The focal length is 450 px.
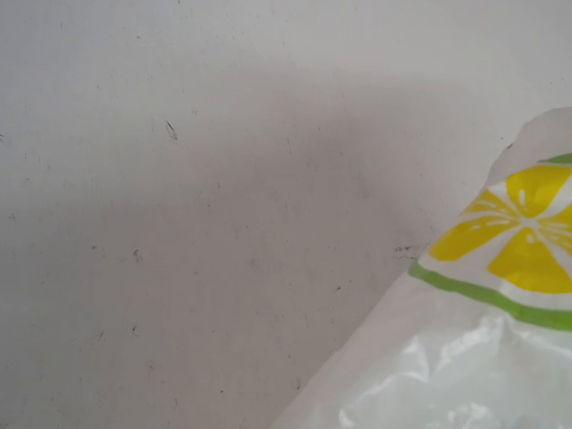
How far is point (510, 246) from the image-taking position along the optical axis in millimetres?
117

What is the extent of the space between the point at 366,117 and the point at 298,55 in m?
0.057

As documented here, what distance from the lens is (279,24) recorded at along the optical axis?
0.980 feet

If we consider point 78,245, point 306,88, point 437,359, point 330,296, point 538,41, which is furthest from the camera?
point 538,41

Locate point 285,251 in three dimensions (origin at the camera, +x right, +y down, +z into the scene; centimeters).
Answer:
(0.0, 2.0, 23.8)

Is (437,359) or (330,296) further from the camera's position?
(330,296)

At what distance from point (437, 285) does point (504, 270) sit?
0.054ft

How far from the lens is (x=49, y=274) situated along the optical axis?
0.611ft

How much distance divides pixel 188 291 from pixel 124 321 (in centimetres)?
3.2

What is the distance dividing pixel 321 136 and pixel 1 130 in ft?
0.551

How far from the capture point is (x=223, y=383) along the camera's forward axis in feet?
0.655

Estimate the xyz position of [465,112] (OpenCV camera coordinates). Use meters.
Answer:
(0.133, -0.070, 0.346)

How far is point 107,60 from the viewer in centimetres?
23.6

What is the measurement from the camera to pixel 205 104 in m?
0.252

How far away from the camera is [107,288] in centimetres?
19.4

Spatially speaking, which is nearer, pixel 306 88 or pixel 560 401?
pixel 560 401

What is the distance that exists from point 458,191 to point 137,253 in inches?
8.44

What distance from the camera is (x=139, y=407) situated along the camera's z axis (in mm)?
182

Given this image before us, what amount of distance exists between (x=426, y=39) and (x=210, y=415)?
30.2cm

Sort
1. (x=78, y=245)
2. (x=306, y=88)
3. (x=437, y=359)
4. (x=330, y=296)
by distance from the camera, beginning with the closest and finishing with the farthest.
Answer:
(x=437, y=359), (x=78, y=245), (x=330, y=296), (x=306, y=88)

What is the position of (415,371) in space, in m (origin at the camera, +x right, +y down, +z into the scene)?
(0.028, 0.033, 0.098)

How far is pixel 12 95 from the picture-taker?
0.208 meters

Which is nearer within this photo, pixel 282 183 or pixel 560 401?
pixel 560 401
